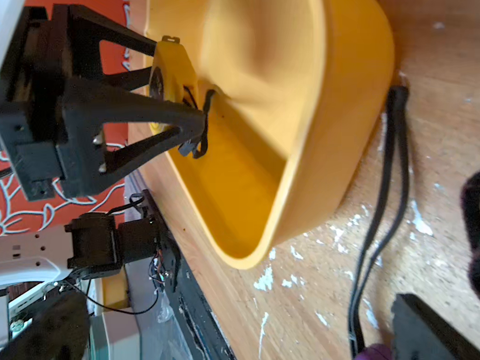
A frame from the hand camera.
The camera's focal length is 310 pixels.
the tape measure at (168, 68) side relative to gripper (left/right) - Left
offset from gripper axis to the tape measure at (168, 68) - 2.0 inches to the left; 1.4 inches up
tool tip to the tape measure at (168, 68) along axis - 5.2 inches
